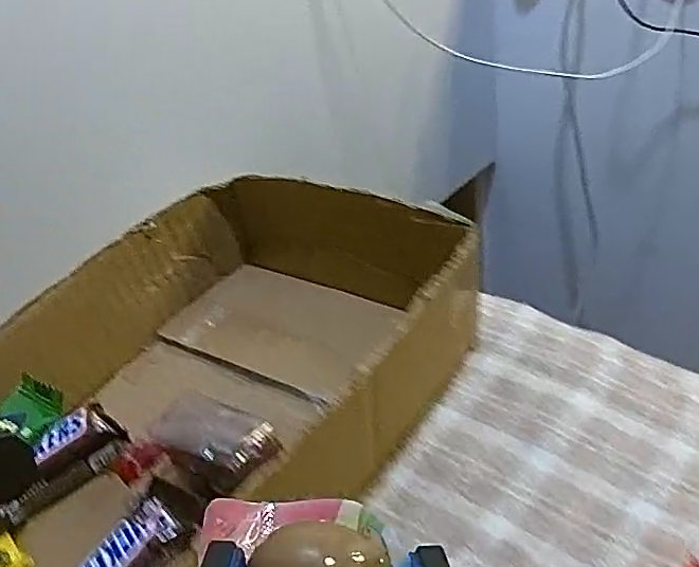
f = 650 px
camera to pixel (127, 16) distance pls
Answer in m. Reply in plain English.
Answer:
Looks like 0.360 m.
Depth comparison between pixel (664, 456) and pixel (637, 284): which is farther? Reply in plain English.
Answer:
It would be pixel (637, 284).
Determine whether pixel (113, 299) or pixel (604, 204) is closer to the camera. Reply in plain English.
Answer:
It's pixel (113, 299).
What's the depth of pixel (569, 476) in this frame, in m? Reply in plain English.
Answer:
Its depth is about 0.245 m.
How far back from the lens is pixel (76, 180), in m? Reply in plain English.
Answer:
The camera is 0.366 m from pixel (76, 180).
Estimate how far pixel (569, 476) lies from pixel (127, 16) in the physical scene. Answer in m. Reply in plain English.
Answer:
Close to 0.348 m.
